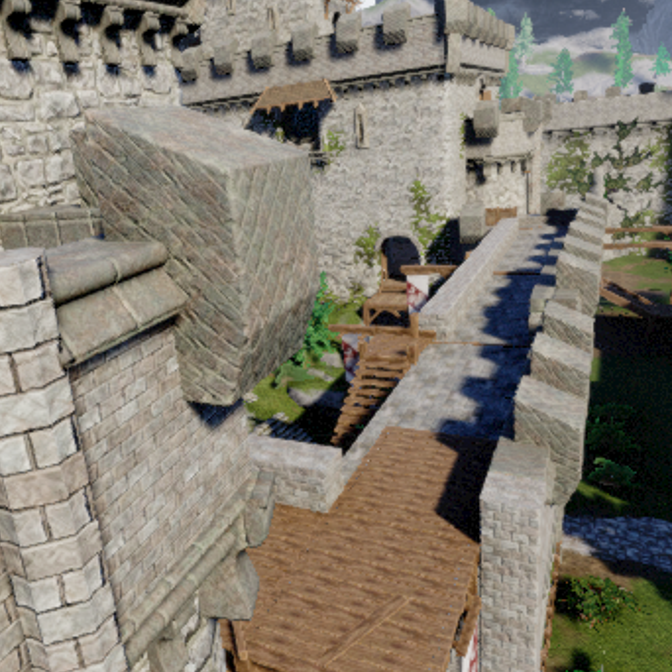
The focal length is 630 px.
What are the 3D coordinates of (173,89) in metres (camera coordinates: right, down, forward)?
(-3.15, -4.75, 11.63)

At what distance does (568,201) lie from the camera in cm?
7251

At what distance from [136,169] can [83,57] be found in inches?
254

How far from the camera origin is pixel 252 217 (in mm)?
4457

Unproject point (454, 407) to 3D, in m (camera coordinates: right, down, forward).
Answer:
(3.07, 1.93, 17.98)

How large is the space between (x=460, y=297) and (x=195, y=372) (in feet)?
68.9

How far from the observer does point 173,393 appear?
15.7ft

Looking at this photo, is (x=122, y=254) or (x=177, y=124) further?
(x=177, y=124)

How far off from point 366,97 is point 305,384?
1905 cm

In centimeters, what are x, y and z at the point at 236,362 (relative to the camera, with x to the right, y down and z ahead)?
(-76, 19, 463)

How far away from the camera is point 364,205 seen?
43.6 metres

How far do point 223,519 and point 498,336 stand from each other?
19019 millimetres

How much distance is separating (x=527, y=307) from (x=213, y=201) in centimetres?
2353

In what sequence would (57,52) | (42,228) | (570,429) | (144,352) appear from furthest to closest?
(570,429)
(57,52)
(42,228)
(144,352)

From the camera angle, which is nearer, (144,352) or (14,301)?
(14,301)

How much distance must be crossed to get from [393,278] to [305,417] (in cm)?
1485

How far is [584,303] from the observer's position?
2230 cm

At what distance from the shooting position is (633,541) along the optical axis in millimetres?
28441

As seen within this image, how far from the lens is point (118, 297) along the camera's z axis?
13.4 feet

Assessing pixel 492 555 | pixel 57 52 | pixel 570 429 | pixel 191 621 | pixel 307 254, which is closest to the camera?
pixel 307 254

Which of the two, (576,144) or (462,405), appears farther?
(576,144)

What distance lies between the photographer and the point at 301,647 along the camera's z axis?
32.6ft

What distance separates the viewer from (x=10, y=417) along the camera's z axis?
3.32 metres
